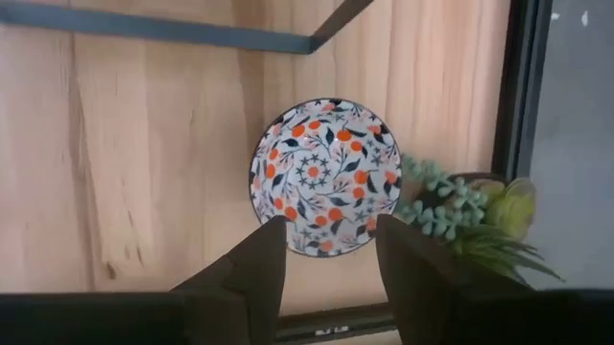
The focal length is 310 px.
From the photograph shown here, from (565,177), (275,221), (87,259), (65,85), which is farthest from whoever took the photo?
(565,177)

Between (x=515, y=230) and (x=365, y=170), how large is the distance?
5.30 inches

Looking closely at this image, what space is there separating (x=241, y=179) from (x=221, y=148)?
3.2 centimetres

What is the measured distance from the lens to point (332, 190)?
11.04 inches

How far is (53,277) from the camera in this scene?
9.70 inches

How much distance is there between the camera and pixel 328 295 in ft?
1.022

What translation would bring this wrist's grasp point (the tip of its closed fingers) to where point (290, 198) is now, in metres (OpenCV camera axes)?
(-0.022, 0.002, 0.160)

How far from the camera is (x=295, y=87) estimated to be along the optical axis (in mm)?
270

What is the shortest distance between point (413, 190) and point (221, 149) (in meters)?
0.174

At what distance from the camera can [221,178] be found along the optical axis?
0.874 feet

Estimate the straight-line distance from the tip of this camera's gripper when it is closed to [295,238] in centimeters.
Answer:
13.9

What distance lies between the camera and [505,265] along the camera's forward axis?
22.4 centimetres

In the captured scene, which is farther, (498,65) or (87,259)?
(498,65)

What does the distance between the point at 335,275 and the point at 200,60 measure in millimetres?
232

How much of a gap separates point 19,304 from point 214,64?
24.4 centimetres

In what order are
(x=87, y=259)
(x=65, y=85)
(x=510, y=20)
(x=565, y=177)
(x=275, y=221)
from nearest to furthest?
1. (x=275, y=221)
2. (x=65, y=85)
3. (x=87, y=259)
4. (x=510, y=20)
5. (x=565, y=177)

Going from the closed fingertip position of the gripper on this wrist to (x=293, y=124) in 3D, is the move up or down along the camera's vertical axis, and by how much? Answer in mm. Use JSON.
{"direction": "up", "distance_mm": 58}

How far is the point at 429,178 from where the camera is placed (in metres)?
0.268

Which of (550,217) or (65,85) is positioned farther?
(550,217)

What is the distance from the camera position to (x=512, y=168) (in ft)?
1.095

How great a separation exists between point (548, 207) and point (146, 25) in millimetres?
476

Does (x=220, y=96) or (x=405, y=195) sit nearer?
(x=220, y=96)

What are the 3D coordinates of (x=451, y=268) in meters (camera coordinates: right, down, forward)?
(0.032, 0.020, 0.067)

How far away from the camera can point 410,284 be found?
80mm

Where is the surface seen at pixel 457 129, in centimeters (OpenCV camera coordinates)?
(16.1, -4.8, 32.5)

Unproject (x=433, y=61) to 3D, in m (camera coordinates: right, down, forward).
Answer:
(0.127, -0.112, 0.303)

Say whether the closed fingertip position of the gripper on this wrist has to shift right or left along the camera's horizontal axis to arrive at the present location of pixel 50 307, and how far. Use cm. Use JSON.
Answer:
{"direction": "left", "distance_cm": 3.9}
